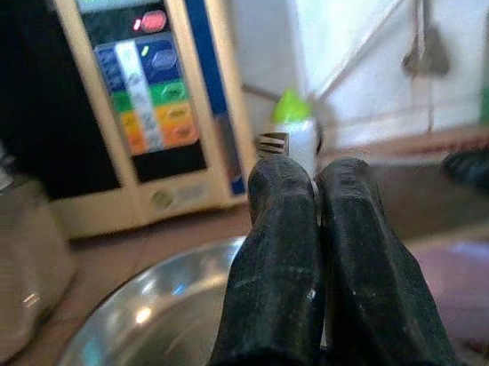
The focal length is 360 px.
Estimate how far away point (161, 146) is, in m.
0.339
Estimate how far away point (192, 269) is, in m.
0.273
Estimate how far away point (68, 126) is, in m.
0.320
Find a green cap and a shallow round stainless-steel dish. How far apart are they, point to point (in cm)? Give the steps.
Green cap: pixel (291, 109), depth: about 41.6 cm
Shallow round stainless-steel dish: pixel (153, 330), depth: about 24.1 cm
Offset in the image plane: about 20.2 cm
Depth offset = 41.6 - 24.1 = 17.5 cm
Total distance = sqrt(offset in the image plane^2 + depth offset^2) = sqrt(20.2^2 + 17.5^2) = 26.7 cm
